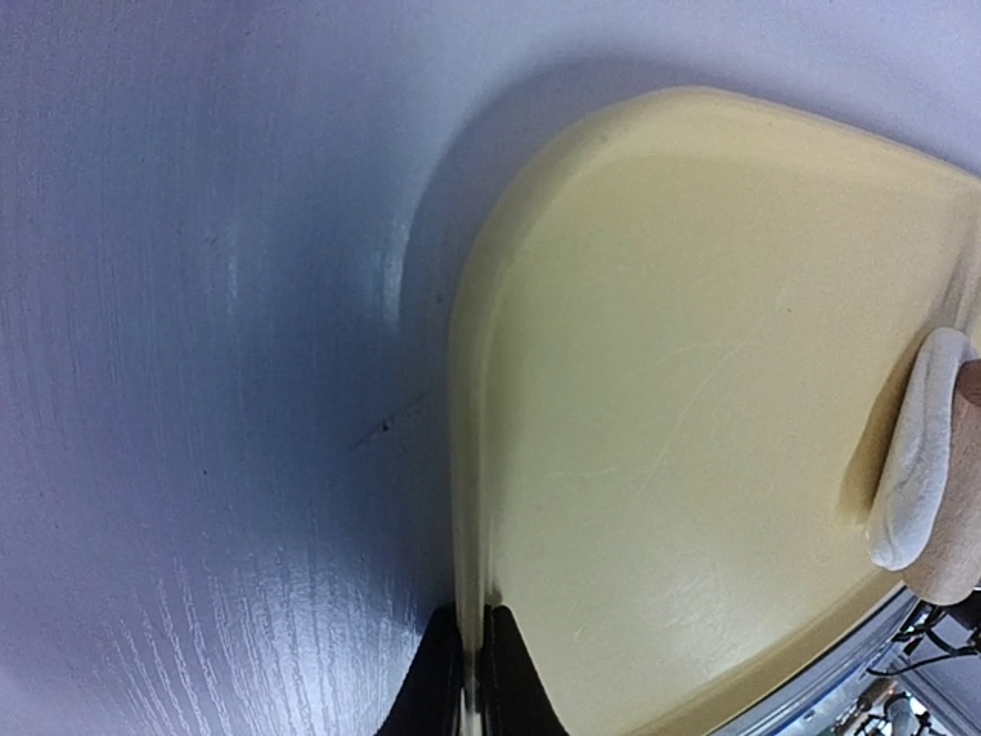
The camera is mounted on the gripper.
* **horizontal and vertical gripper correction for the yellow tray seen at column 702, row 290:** right by 4cm; up by 6cm
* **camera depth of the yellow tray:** 9cm
